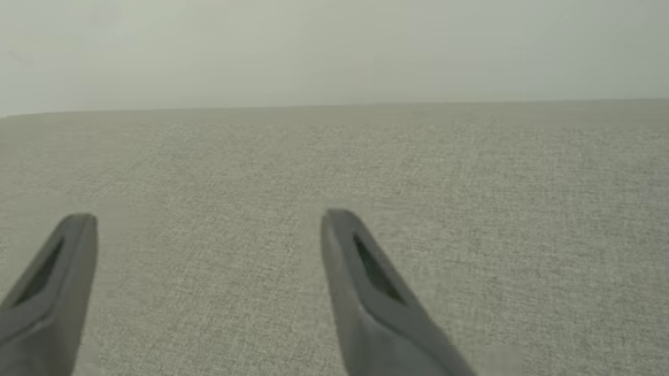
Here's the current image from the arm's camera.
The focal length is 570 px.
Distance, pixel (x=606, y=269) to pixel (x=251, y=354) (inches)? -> Roughly 6 in
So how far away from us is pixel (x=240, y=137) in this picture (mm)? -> Roughly 386 mm
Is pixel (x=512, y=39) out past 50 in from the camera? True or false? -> False
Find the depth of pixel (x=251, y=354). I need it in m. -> Roughly 0.22 m
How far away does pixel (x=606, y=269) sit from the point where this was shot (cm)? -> Roughly 24 cm
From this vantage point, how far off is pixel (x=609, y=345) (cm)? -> Roughly 21 cm
